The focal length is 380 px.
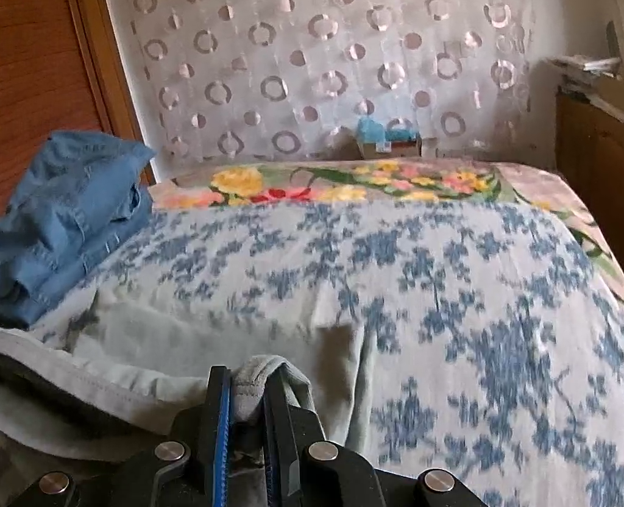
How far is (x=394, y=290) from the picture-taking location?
31.9cm

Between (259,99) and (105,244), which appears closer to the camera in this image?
(105,244)

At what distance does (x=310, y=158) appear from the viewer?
203.1 centimetres

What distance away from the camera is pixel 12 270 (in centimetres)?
29.5

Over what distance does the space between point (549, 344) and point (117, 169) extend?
1.627 feet

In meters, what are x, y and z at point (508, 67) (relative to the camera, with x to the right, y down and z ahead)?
(1.040, -0.954, 1.586)

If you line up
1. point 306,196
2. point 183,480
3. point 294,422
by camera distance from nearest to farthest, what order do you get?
point 183,480
point 294,422
point 306,196

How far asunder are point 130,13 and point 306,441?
7.775 feet

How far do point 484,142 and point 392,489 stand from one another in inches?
81.22

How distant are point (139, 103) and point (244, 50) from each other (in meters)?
0.727

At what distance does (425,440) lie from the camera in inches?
7.62

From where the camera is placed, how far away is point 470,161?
1327mm

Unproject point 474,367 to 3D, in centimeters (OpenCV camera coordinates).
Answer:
(11.4, 7.4, 23.6)

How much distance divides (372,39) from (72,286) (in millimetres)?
1802

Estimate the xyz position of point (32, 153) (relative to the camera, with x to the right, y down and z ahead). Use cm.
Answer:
(-73.7, -29.7, 80.0)

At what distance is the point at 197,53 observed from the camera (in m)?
1.794

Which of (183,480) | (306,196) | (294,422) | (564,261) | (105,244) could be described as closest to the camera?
(183,480)

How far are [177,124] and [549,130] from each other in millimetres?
2095

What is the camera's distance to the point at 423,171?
127.0 cm

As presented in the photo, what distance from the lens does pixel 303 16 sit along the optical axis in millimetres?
1641

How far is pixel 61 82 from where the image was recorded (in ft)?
2.904

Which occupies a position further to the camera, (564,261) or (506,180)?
(506,180)

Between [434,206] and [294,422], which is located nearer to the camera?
[294,422]
